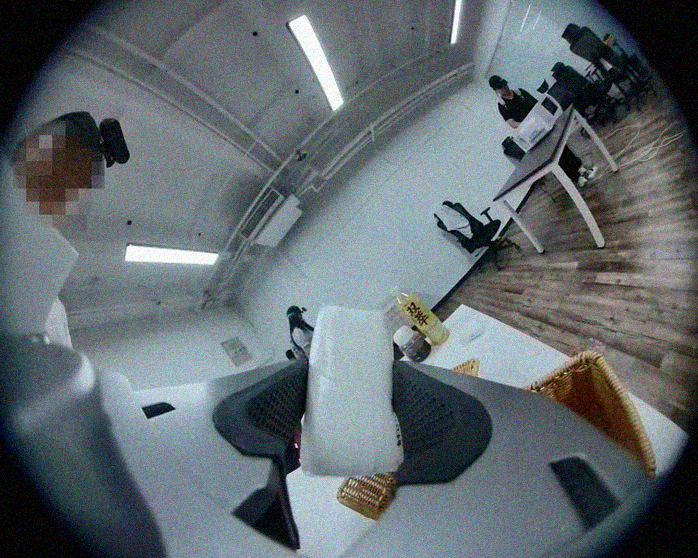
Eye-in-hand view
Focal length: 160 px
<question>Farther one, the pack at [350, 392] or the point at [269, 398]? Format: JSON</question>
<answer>{"answer": "pack at [350, 392]"}</answer>
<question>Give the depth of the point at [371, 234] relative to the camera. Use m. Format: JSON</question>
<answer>{"answer_m": 2.66}</answer>
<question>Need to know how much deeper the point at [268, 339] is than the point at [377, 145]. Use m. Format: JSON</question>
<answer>{"answer_m": 0.55}</answer>
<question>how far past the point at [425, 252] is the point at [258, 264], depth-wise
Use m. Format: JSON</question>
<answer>{"answer_m": 0.64}</answer>
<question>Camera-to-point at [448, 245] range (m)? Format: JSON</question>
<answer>{"answer_m": 2.38}</answer>
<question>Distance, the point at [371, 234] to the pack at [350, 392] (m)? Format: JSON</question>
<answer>{"answer_m": 2.71}</answer>
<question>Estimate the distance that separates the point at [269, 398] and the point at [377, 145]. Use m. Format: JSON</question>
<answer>{"answer_m": 3.64}</answer>
